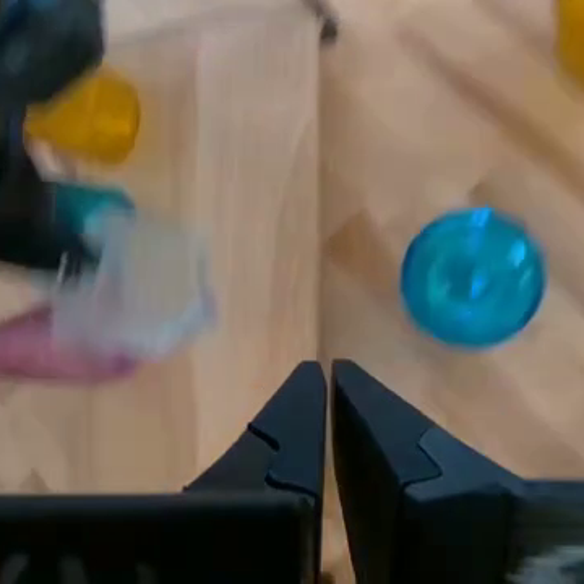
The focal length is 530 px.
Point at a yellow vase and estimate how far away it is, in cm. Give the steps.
Pixel: (86, 122)
Edges: (68, 153), (108, 70)
Size in pixels = √((108 - 68)² + (153 - 70)²) = 92 px
Actual size ≈ 6.3 cm
Distance from the camera = focal length × actual size / size in pixels = 530 × 6.3 / 92 = 36.3 cm
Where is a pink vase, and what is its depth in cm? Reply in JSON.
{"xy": [17, 351], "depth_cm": 31.9}
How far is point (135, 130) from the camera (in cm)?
38.0
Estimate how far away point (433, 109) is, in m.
0.35
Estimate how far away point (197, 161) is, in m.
0.37
